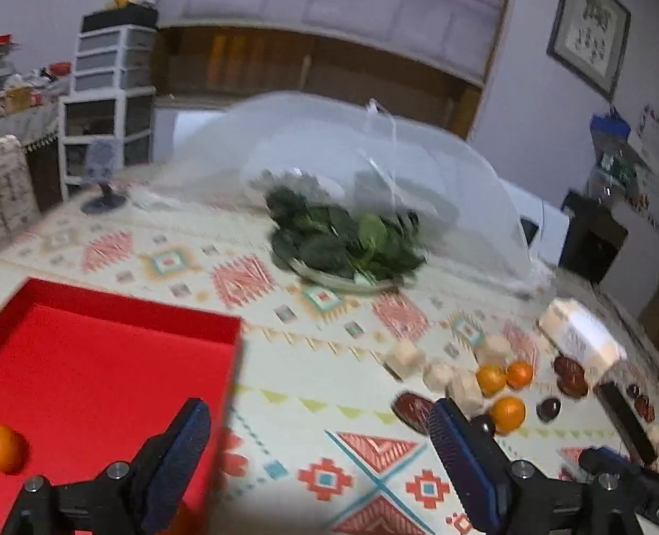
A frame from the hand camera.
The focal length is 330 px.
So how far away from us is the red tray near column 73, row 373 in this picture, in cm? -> 19.2
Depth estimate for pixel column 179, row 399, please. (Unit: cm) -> 20.8
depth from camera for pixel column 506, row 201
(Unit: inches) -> 19.6
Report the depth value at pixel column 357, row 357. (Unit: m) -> 0.295
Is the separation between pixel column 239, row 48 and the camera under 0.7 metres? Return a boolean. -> False
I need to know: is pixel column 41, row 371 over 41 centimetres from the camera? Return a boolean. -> False
